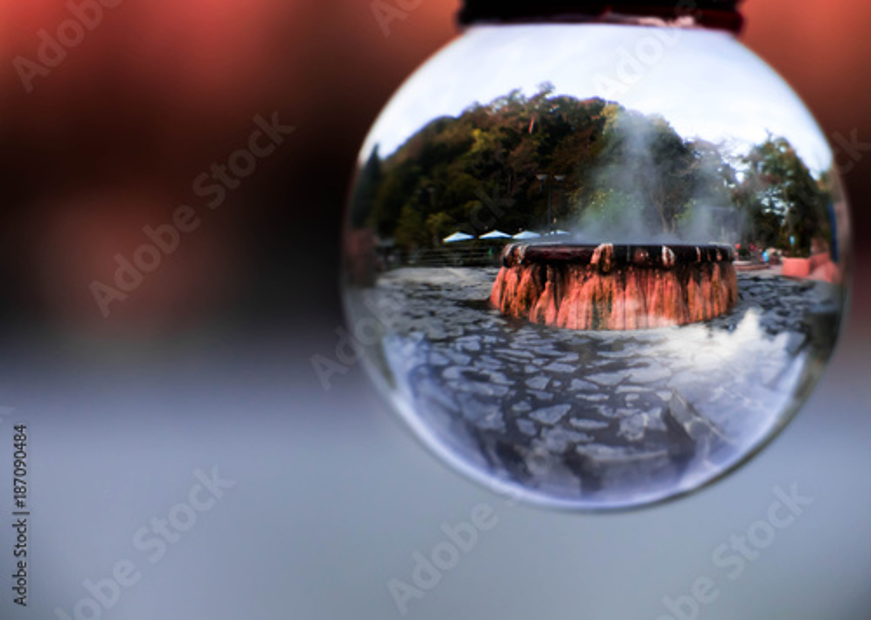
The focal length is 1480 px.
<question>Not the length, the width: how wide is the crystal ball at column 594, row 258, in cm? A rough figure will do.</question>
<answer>8 centimetres</answer>
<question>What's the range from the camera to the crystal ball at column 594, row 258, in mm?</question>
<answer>240 millimetres</answer>
